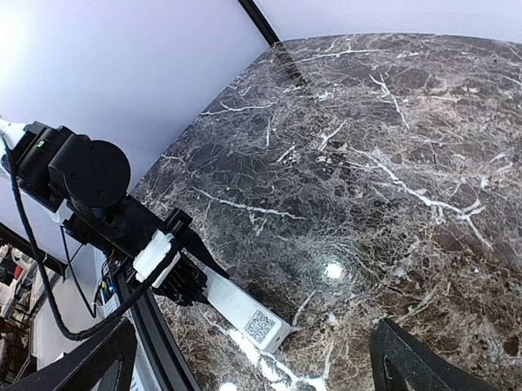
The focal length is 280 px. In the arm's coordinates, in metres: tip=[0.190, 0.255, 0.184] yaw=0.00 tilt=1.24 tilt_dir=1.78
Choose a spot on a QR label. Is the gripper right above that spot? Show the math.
QR label: at (259, 325)
Where the gripper would land: (360, 367)
Gap right in the image ≈ -0.086 m
Gap up in the image ≈ 0.052 m
Image right, in the arm's axes = (cos(yaw), sin(yaw)) = (cos(0.00), sin(0.00)) = (1.000, 0.000)
Image up, in the arm's axes = (-sin(yaw), cos(yaw)) = (0.000, 1.000)
Move = gap right * image right + gap up * image up = -0.086 * (1.000, 0.000) + 0.052 * (0.000, 1.000) = (-0.086, 0.052) m
New position = tip + move = (0.190, 0.255) + (-0.086, 0.052) = (0.104, 0.307) m
Length of the move = sqrt((-0.086)^2 + 0.052^2) = 0.100 m
Lined up (within 0.02 m)? 0.100 >= 0.02, so no
